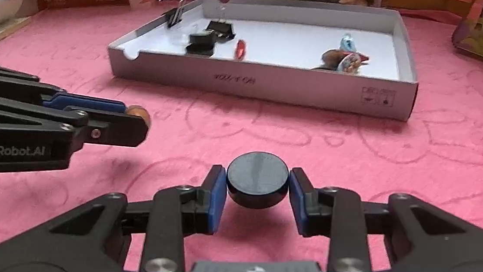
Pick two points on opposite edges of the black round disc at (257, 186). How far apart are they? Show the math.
Physical size ~ 2.6 cm
Endpoints: (257, 151), (257, 209)
Apparent size = 209 - 151 = 58 px
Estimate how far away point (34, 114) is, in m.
0.119
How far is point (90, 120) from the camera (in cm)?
15.6
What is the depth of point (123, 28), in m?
0.505
